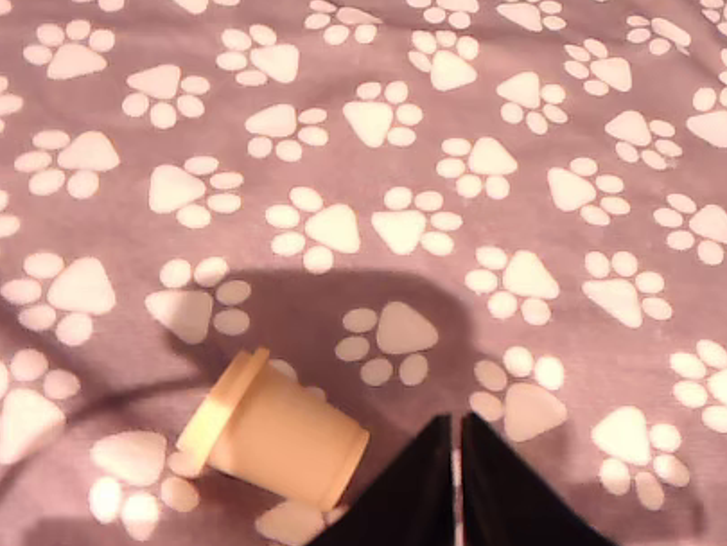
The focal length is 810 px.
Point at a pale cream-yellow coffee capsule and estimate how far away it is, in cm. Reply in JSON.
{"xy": [262, 431], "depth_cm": 21.0}
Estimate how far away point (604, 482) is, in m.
0.246
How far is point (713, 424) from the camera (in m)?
0.264
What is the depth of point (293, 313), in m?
0.262
